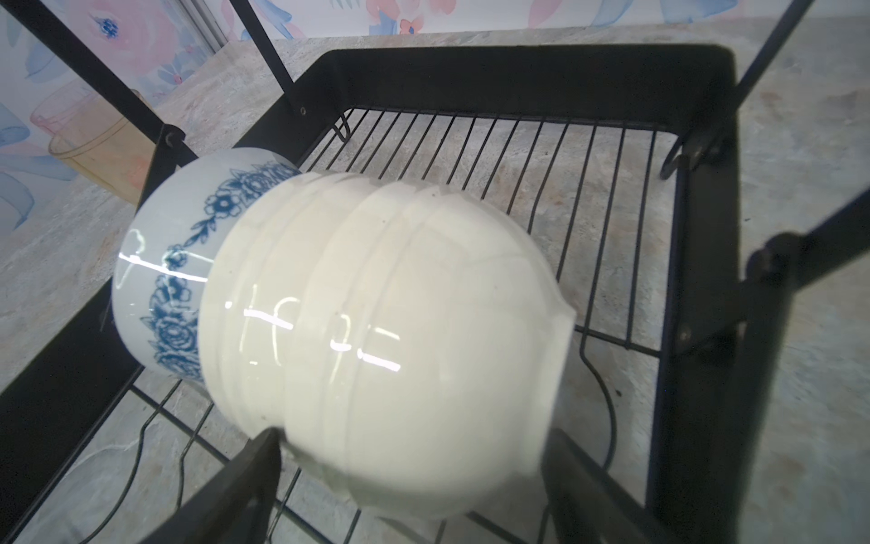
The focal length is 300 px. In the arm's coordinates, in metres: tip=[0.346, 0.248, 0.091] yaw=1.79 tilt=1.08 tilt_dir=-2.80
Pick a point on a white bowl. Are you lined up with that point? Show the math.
White bowl: pixel (186, 218)
Spot straight below the gripper: (407, 446)
Gap right in the picture ≈ -0.073 m
Gap up in the picture ≈ 0.068 m
Picture right, in the arm's axes = (cos(yaw), sin(yaw)) = (cos(1.79), sin(1.79)) = (-0.217, 0.976)
Picture up, in the arm's axes = (-sin(yaw), cos(yaw)) = (-0.976, -0.217)
Move = gap right × picture right + gap up × picture up = -0.073 × (-0.217, 0.976) + 0.068 × (-0.976, -0.217) = (-0.051, -0.086) m
Target = tip + move = (0.346, 0.248) + (-0.051, -0.086) = (0.295, 0.162) m
Length of the move = √((-0.051)² + (-0.086)²) = 0.100 m
Lined up (within 0.02 m)? 0.100 ≥ 0.02, so no
